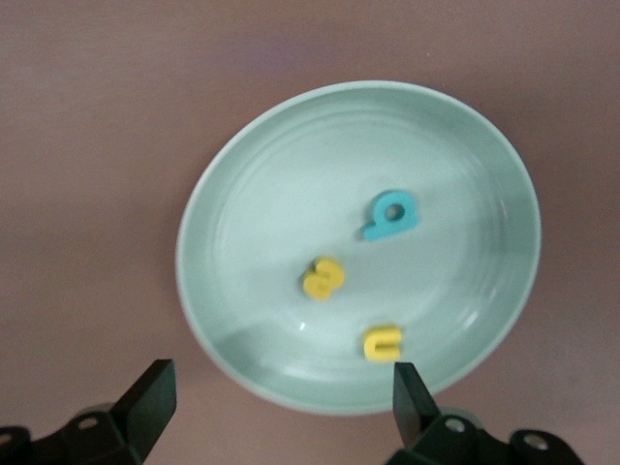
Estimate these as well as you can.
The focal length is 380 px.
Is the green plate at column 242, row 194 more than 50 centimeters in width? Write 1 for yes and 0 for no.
0
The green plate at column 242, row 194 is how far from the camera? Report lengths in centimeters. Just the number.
20
